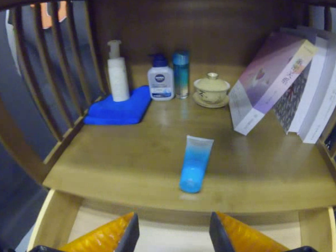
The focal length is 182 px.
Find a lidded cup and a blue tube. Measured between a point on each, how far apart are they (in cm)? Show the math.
Lidded cup: at (212, 90), depth ≈ 36.7 cm
Blue tube: at (194, 163), depth ≈ 25.0 cm
Offset across the image ≈ 17.0 cm
Depth offset = 36.7 - 25.0 = 11.7 cm
Total distance = √(offset across the image² + depth offset²) = √(17.0² + 11.7²) = 20.6 cm
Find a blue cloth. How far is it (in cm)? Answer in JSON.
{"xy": [118, 110], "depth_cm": 37.5}
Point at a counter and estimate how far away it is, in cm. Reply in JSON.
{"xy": [129, 164], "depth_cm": 28.6}
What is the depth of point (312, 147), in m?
0.295
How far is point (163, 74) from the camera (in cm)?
38.4
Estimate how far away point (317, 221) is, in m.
0.231
